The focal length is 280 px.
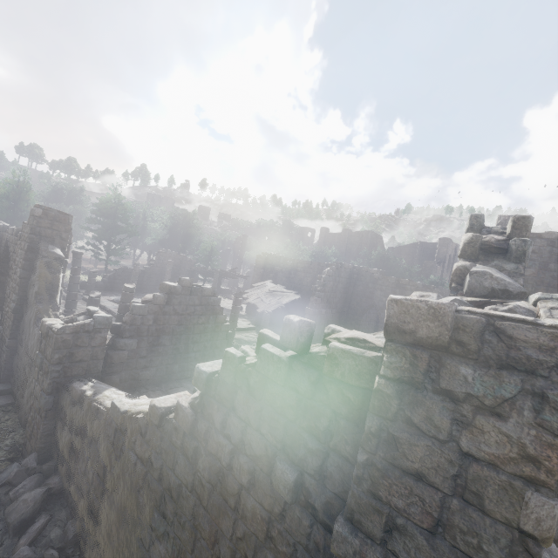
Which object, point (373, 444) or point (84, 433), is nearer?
point (373, 444)

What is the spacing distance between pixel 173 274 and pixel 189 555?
100 feet

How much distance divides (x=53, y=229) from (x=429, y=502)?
48.0ft

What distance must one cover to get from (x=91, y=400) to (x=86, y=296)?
17919mm

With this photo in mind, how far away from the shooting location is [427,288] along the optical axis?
66.8ft

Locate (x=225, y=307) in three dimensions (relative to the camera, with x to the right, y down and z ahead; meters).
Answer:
(-6.00, 3.17, 31.20)

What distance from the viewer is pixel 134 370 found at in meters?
10.1

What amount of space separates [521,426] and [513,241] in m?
2.62

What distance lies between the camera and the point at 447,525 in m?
2.18

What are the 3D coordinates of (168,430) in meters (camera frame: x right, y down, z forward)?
(-2.00, 2.74, 5.06)

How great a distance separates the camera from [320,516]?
3.14 meters

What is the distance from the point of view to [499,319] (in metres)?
2.09

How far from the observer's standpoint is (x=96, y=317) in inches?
328

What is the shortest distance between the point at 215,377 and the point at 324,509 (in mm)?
2241

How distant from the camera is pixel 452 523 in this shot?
216cm

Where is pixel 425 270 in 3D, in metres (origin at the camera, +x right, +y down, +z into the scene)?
(20.38, -1.16, 38.94)

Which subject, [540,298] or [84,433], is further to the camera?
[84,433]

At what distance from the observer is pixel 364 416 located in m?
2.93

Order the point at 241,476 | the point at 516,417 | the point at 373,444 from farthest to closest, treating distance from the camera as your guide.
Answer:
the point at 241,476
the point at 373,444
the point at 516,417

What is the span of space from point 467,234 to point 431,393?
2.54 m

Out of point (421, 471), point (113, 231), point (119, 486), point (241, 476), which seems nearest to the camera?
point (421, 471)

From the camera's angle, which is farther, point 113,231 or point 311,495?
point 113,231

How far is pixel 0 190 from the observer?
23.9 metres
